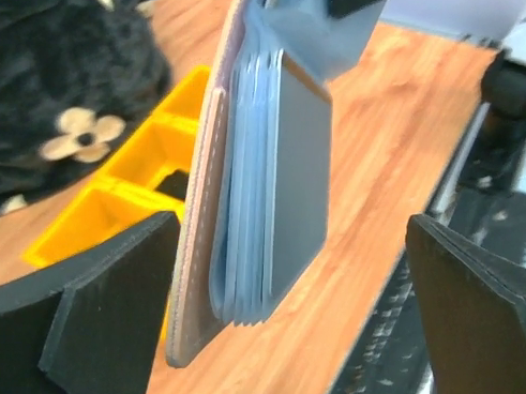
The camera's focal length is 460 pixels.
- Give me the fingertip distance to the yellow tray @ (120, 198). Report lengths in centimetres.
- Straight-line range from the fingertips to the yellow tray: 43.7 centimeters.
